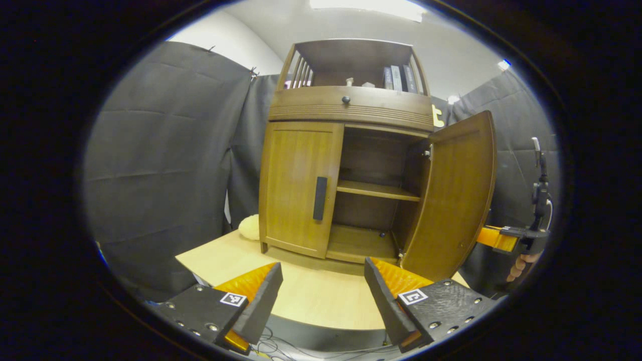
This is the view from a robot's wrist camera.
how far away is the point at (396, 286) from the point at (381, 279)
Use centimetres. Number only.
1.4
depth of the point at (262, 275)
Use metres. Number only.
0.091
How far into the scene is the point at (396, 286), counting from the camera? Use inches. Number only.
2.8
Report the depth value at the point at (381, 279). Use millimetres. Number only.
84
